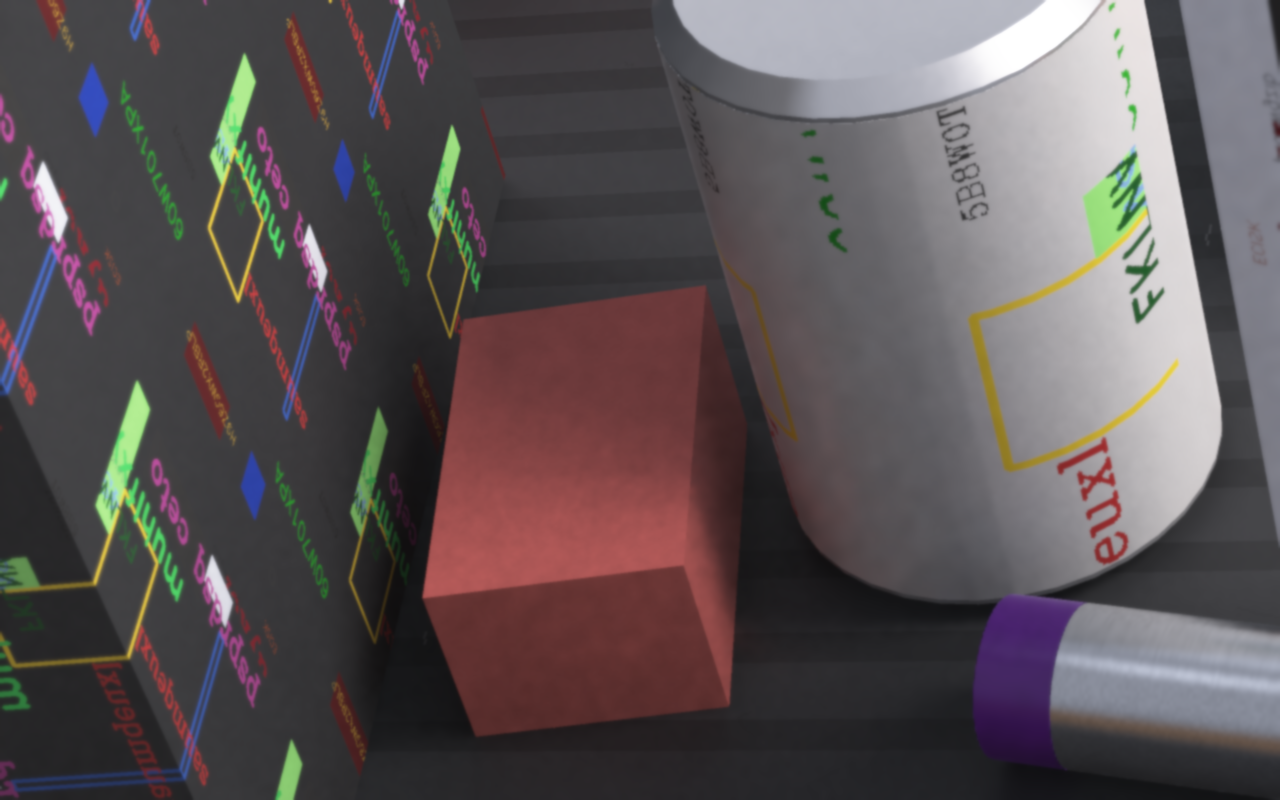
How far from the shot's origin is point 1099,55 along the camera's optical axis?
23.12 inches

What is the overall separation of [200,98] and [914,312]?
11.4 cm

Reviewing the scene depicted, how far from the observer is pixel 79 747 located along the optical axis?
575 mm

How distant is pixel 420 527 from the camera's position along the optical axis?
0.695m

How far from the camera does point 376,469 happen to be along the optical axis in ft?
2.210

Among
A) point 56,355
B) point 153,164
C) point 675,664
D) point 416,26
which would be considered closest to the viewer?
point 56,355

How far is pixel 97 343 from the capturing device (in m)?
0.559

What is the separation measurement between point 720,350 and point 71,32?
0.158 meters

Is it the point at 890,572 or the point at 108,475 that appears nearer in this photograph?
the point at 108,475

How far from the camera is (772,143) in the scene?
23.11 inches

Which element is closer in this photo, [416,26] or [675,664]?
[675,664]

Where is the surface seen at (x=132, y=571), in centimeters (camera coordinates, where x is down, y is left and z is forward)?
(2.4, 7.2, 56.4)

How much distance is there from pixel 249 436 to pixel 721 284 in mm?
136

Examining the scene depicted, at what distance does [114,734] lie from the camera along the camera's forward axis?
572 mm

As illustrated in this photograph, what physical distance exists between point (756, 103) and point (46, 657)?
0.131 metres

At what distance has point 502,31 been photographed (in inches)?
31.57

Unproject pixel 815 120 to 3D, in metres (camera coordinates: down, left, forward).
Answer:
(-0.041, -0.026, 0.580)

